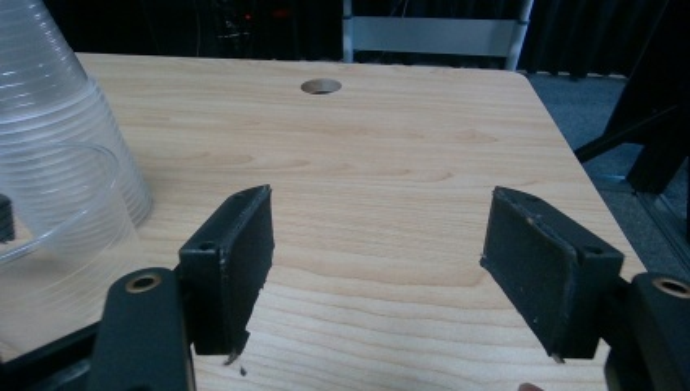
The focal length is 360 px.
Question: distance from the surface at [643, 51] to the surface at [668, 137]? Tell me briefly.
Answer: The straight-line distance between the surface at [643, 51] and the surface at [668, 137] is 26.6 cm.

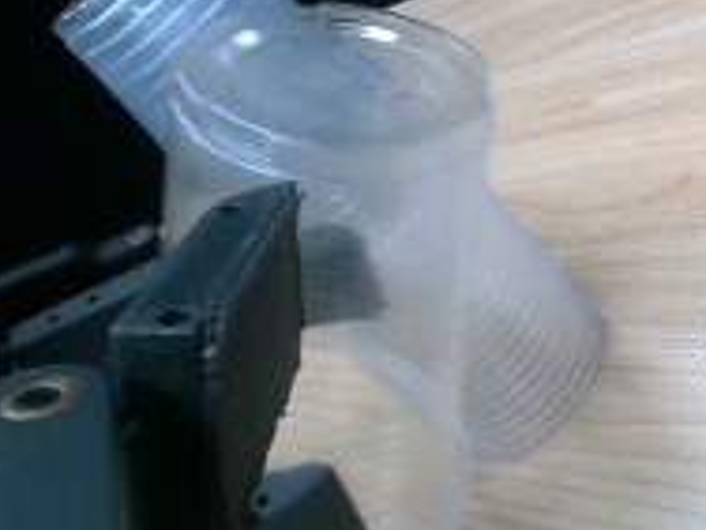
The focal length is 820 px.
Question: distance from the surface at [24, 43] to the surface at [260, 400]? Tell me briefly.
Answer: The straight-line distance between the surface at [24, 43] and the surface at [260, 400] is 118.4 cm.

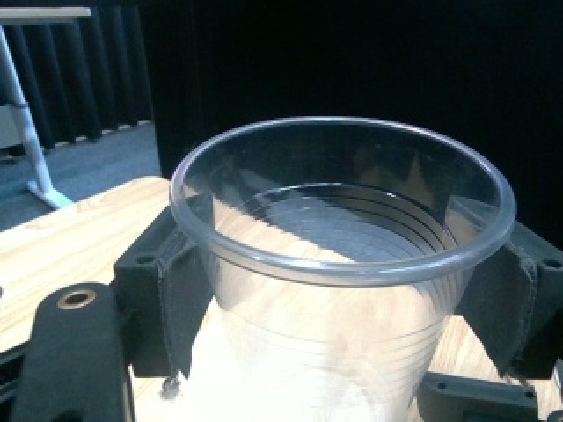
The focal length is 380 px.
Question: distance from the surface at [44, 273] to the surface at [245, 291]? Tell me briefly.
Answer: The straight-line distance between the surface at [44, 273] and the surface at [245, 291] is 35.2 cm.

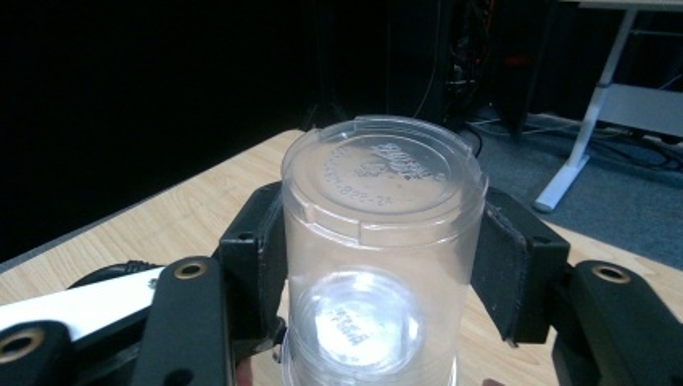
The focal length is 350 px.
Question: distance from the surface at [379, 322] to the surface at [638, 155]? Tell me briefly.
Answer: The straight-line distance between the surface at [379, 322] and the surface at [638, 155] is 206.2 cm.

